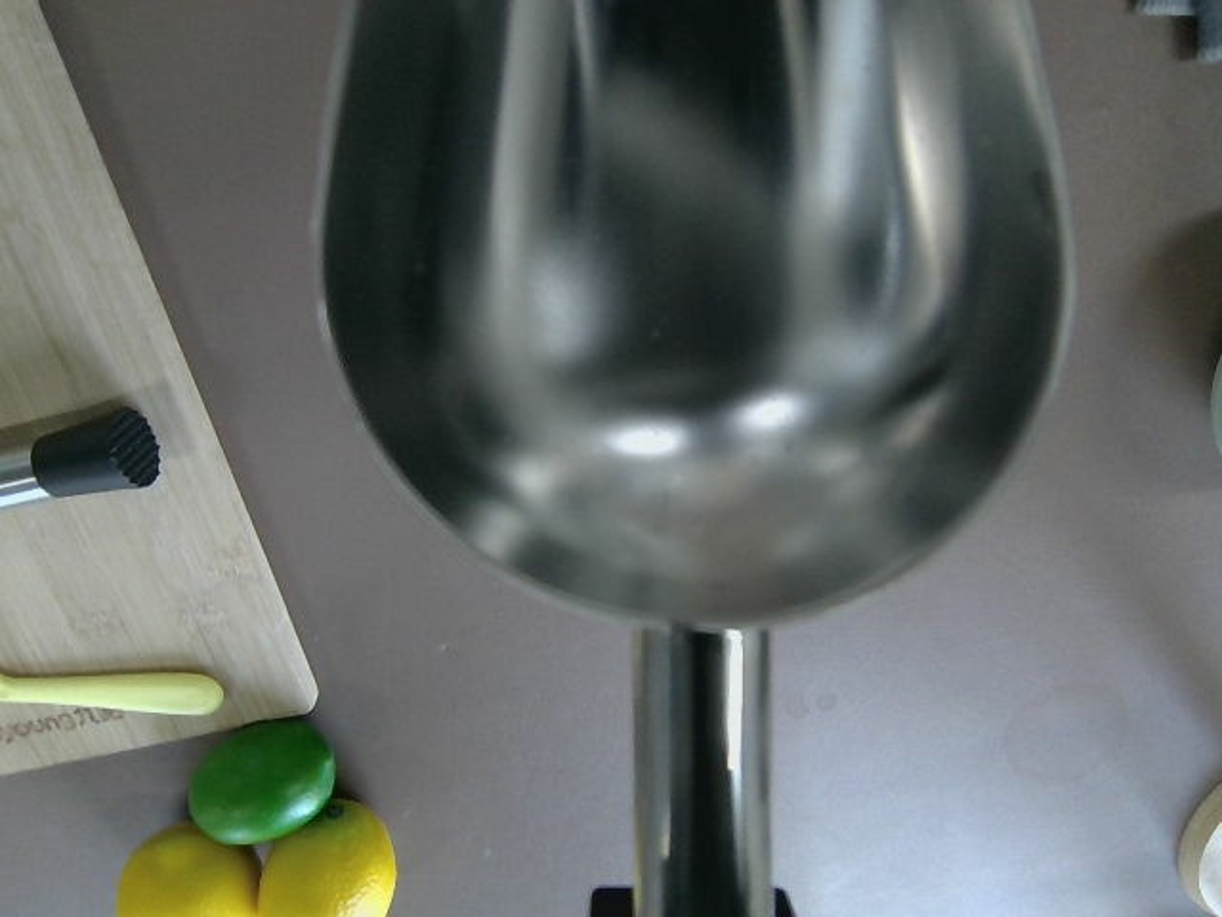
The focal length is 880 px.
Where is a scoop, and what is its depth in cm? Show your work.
Position in the image: (697, 277)
Edges: (390, 458), (1005, 458)
Span in the image = 1005 - 390 = 615 px
True span ≈ 10.9 cm
Distance from the camera = focal length · true span / span in the image = 880 · 10.9 / 615 = 15.6 cm
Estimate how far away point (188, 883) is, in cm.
40.9
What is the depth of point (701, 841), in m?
0.12
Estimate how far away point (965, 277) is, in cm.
15.7
